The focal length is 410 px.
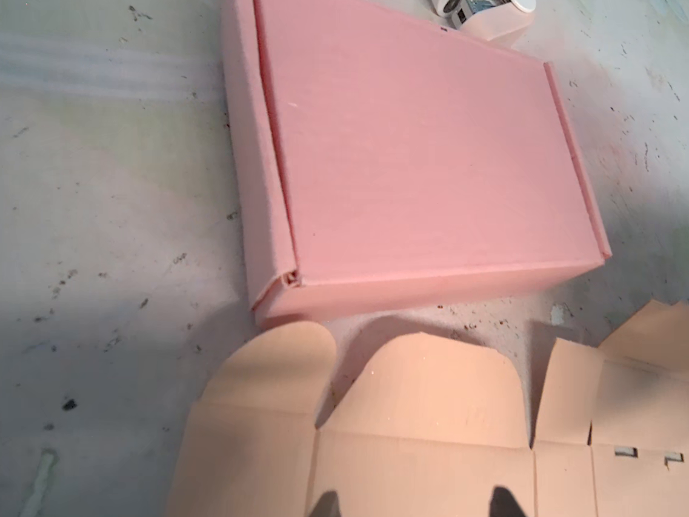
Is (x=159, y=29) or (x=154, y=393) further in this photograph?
(x=159, y=29)

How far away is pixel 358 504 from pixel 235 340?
2.68 inches

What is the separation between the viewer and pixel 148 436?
0.425 ft

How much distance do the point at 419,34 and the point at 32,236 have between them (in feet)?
0.477

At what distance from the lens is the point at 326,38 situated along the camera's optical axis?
144 millimetres

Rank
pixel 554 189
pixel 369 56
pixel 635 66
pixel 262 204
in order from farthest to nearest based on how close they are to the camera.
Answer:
pixel 635 66 > pixel 554 189 > pixel 369 56 > pixel 262 204

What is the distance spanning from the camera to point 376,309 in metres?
0.163

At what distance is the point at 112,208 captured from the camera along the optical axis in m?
0.146

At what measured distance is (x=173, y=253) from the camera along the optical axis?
0.148 m

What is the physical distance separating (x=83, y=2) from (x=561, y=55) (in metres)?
0.288

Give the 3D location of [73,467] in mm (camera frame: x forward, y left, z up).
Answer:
(122, 71, -53)

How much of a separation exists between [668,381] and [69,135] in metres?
0.318

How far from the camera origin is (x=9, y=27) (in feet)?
0.505

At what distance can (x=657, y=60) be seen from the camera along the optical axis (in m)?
0.361

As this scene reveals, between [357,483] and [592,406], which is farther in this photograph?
[592,406]

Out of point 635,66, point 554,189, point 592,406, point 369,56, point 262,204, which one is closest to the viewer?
point 262,204

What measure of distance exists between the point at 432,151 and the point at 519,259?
0.051m

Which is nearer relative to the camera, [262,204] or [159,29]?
[262,204]

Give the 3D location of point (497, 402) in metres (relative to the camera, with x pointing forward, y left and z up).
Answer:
(0.168, -0.068, -0.059)

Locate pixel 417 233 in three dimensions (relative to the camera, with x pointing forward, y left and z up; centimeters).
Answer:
(13.4, -2.5, 0.7)

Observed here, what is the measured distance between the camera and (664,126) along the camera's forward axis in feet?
1.067

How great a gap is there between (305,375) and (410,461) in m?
0.052

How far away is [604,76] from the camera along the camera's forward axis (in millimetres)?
306
